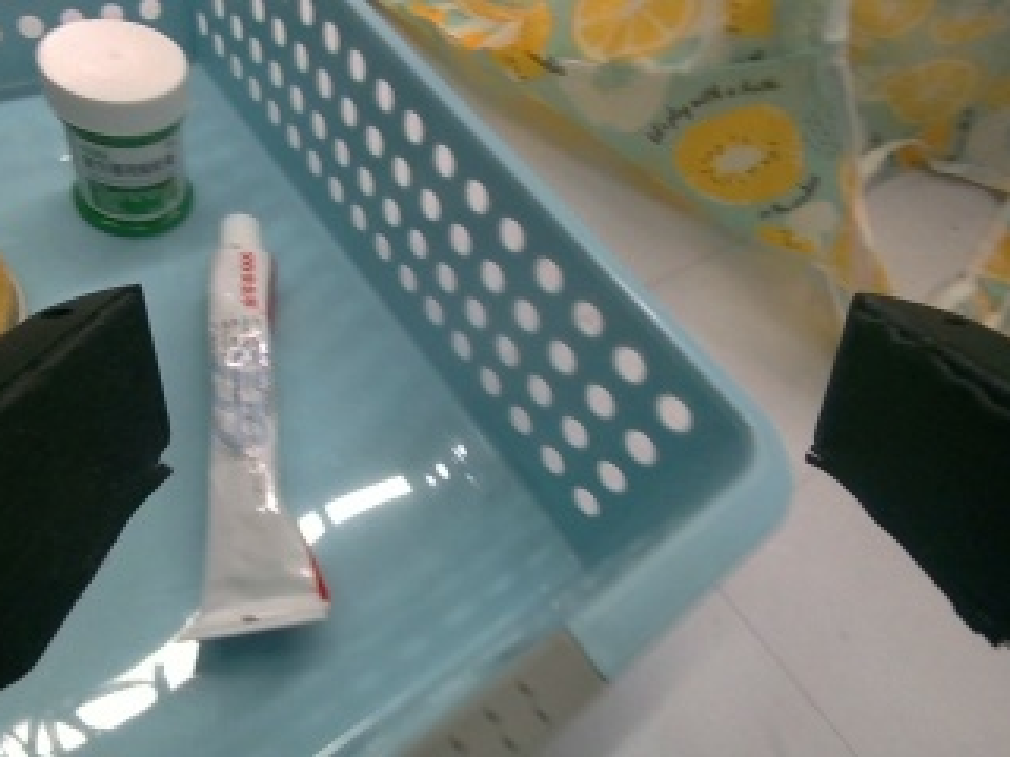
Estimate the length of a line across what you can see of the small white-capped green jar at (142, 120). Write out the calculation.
Real span ≈ 3.4 cm
Opposite edges: (70, 138), (183, 110)
Span in the image = √((183 − 70)² + (138 − 110)²) = 116 px
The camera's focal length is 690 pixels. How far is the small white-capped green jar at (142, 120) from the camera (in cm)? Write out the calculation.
Depth = focal length × real span / span in the image = 690 × 3.4 / 116 = 20.2 cm
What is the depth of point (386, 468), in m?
0.203
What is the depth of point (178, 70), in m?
0.200
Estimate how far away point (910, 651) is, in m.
0.211
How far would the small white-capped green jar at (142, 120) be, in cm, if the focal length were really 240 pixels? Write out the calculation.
Depth = focal length × real span / span in the image = 240 × 3.4 / 116 = 7.0 cm
